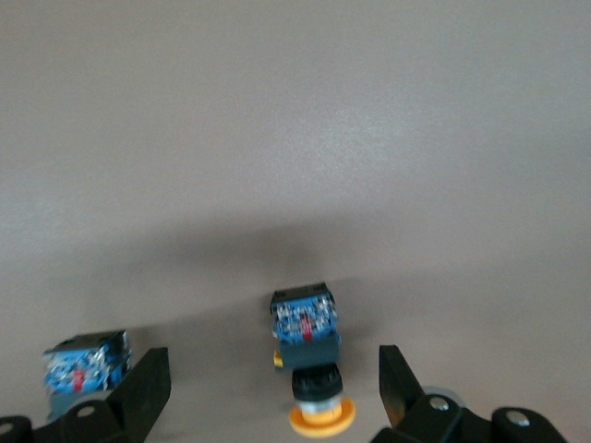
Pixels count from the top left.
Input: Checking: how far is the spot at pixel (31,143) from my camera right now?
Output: 8.5 in
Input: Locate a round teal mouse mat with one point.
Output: not in view
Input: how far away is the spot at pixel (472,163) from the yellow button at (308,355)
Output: 5.9 in
